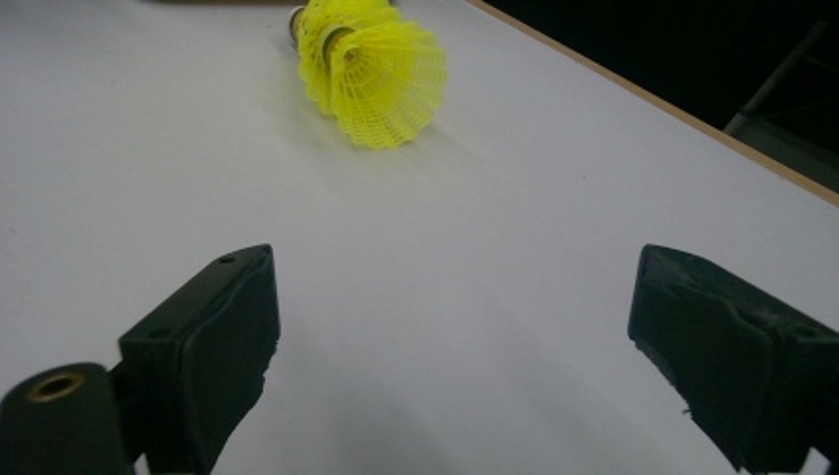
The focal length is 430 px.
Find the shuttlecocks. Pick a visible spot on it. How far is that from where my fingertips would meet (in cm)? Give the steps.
Where the fingertips would meet: at (452, 262), depth ≈ 11.2 cm
Shuttlecocks: at (371, 64), depth ≈ 23.1 cm
Forward = object depth − fingertip depth = 23.1 − 11.2 = 11.9 cm
Right of the fingertips ≈ -3.4 cm
Down from the fingertips ≈ -9.9 cm
Distance = √(forward² + right² + down²) = √(11.9² + (-3.4)² + (-9.9)²) = 15.8 cm
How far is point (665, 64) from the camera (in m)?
1.38
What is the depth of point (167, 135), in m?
0.20
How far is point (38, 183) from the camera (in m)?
0.16
